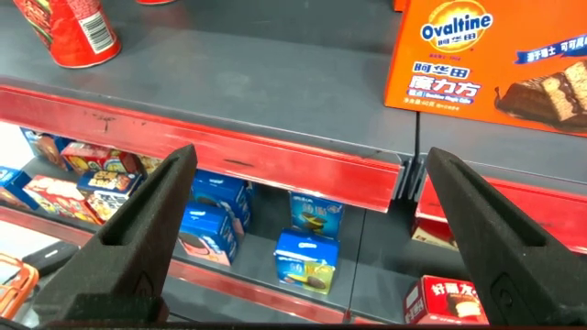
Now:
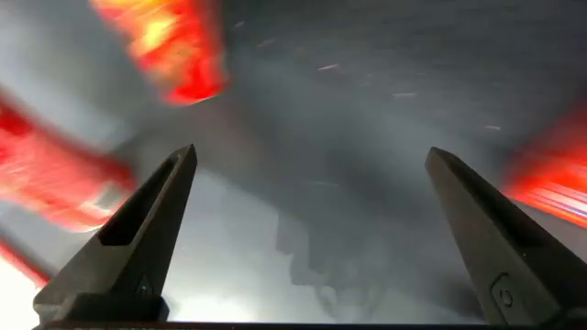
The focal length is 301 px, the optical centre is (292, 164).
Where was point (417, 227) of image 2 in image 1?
[345, 28]
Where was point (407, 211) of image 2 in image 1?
[336, 23]
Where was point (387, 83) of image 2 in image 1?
out of view
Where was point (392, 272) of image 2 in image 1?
[331, 47]
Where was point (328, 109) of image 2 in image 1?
out of view
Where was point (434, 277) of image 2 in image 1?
[363, 45]
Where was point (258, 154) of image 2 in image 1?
[215, 16]
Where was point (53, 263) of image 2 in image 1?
[41, 82]
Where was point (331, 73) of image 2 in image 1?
out of view
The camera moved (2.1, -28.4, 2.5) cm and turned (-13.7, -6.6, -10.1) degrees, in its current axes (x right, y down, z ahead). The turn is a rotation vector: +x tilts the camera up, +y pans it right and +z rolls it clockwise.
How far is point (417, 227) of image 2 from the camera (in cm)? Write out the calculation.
Match in image 1: (345, 28)
Lens distortion: small
Without the rotation = (345, 28) rotated by (13.7, 6.6, 10.1) degrees = (428, -60)
Parallax in y = -60 − 227 = -287 px
Pixels from centre = -60 − 164 = -224 px
Depth = (focal length × move down − pixels from centre × move ahead) ÷ parallax = (301 × (-28.4) − (-224) × 2.5) ÷ (-287) = (-8548.4 − (-560)) ÷ (-287) = -7988.4 ÷ (-287) = 27.8 cm
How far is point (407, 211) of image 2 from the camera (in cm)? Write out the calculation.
Match in image 1: (336, 23)
Lens distortion: small
Without the rotation = (336, 23) rotated by (13.7, 6.6, 10.1) degrees = (419, -68)
Parallax in y = -68 − 211 = -279 px
Pixels from centre = -68 − 164 = -232 px
Depth = (focal length × move down − pixels from centre × move ahead) ÷ parallax = (301 × (-28.4) − (-232) × 2.5) ÷ (-279) = (-8548.4 − (-580)) ÷ (-279) = -7968.4 ÷ (-279) = 28.6 cm
